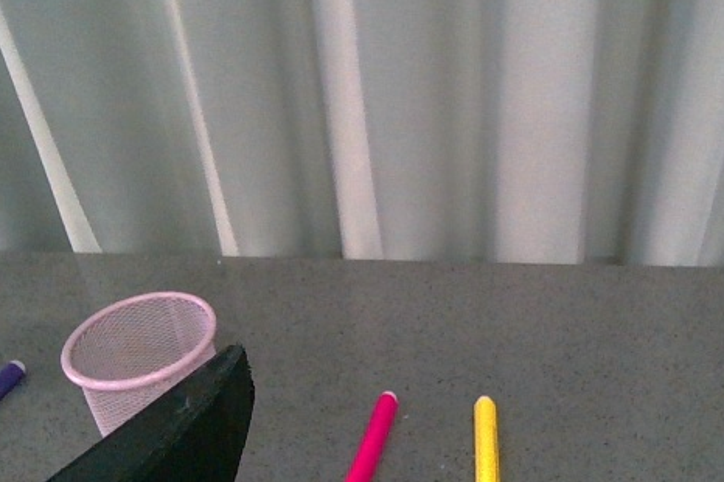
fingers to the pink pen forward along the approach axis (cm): 18.8
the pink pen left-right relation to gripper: left
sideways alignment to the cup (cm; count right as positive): -23.1
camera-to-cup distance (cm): 44.5
